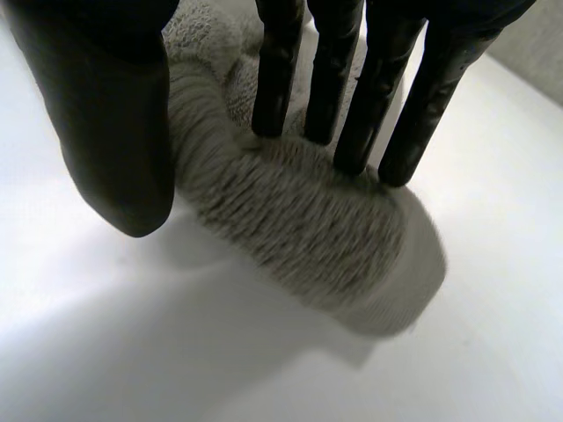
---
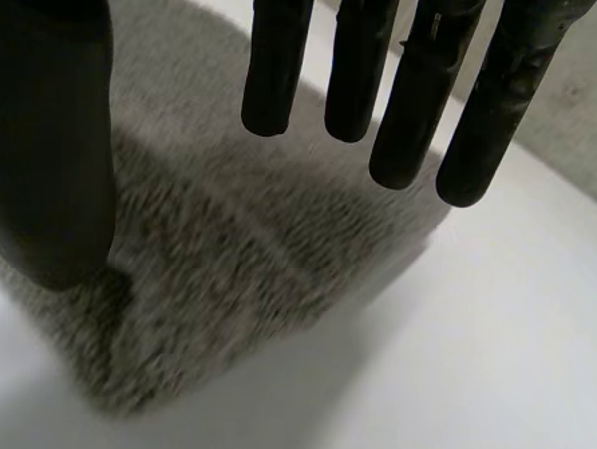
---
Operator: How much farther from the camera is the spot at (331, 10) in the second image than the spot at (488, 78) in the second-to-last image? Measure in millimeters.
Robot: 190
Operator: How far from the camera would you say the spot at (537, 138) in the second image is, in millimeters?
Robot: 609
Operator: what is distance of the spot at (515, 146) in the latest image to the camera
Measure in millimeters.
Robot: 604
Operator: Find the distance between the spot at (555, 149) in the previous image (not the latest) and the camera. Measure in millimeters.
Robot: 415
